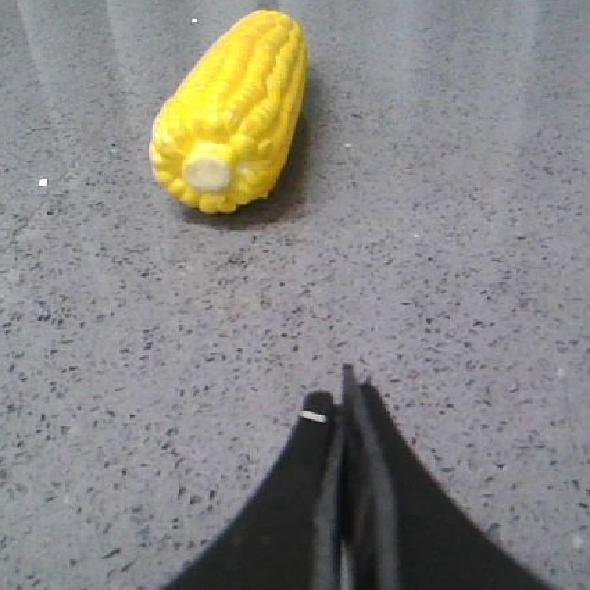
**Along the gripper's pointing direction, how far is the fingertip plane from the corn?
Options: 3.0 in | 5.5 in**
5.5 in

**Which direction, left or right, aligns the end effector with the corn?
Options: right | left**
left

